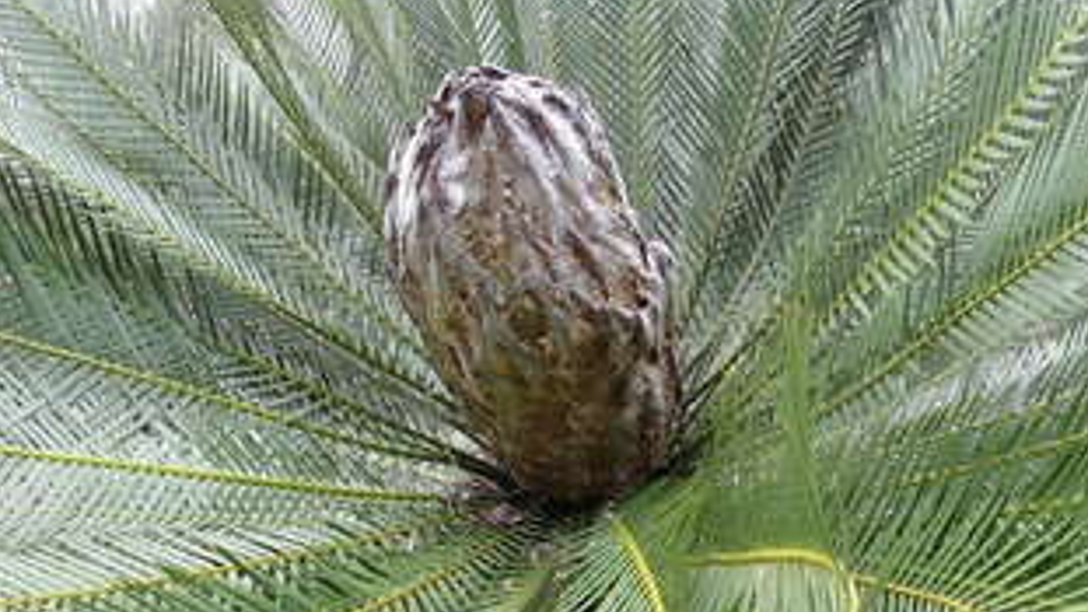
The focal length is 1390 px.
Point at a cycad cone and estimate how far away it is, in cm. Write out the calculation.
Pixel: (537, 285)
Edge pixels: (460, 71), (610, 494)
Span in pixels = √((610 - 460)² + (494 - 71)²) = 449 px
Physical span ≈ 30.0 cm
Distance from the camera = focal length · physical span / span in pixels = 1390 · 30.0 / 449 = 92.9 cm
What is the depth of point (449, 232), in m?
0.907
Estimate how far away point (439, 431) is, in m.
1.196
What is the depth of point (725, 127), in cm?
123.0
